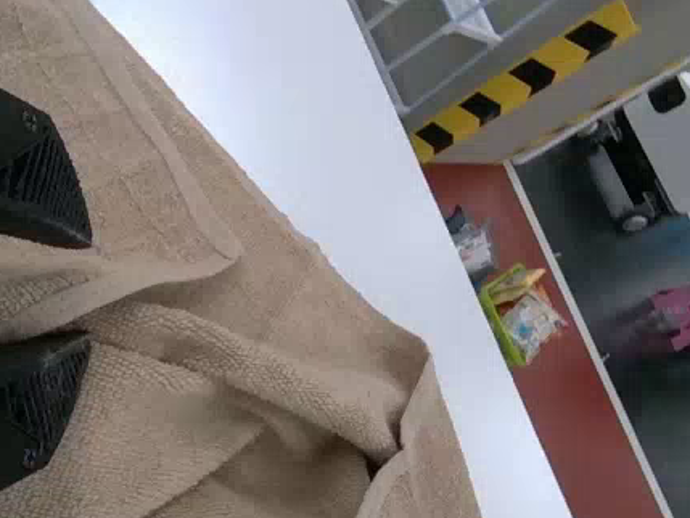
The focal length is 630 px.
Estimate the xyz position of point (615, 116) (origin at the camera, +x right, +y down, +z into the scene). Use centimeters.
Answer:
(163.4, -86.2, 396.7)

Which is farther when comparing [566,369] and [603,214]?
[603,214]

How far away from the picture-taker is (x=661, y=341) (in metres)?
3.688

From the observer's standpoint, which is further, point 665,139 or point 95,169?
point 665,139

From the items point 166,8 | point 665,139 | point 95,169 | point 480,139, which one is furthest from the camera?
point 665,139

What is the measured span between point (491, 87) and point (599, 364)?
1436 millimetres

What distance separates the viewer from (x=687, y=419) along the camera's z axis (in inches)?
136.42

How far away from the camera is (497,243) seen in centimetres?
256.4

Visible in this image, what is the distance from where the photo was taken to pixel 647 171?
3.863 metres

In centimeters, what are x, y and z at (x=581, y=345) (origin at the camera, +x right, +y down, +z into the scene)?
(102.3, 37.6, 278.9)

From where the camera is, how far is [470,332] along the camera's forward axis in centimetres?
44.1

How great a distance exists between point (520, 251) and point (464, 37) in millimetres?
982

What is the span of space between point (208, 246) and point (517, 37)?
6.388ft

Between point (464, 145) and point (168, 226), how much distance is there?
221.2 cm

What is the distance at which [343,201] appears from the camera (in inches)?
15.47

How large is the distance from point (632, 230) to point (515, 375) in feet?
7.021

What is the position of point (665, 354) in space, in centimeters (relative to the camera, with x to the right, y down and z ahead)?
(180.2, 54.4, 364.0)

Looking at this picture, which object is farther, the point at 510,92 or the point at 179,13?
the point at 510,92

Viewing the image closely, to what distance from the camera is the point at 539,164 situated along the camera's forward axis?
130.67 inches

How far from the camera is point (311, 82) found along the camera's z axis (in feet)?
1.383

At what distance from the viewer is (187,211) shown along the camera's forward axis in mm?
265

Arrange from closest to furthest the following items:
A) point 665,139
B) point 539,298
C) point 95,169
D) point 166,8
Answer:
point 95,169
point 166,8
point 539,298
point 665,139

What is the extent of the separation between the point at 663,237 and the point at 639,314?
1.433 m
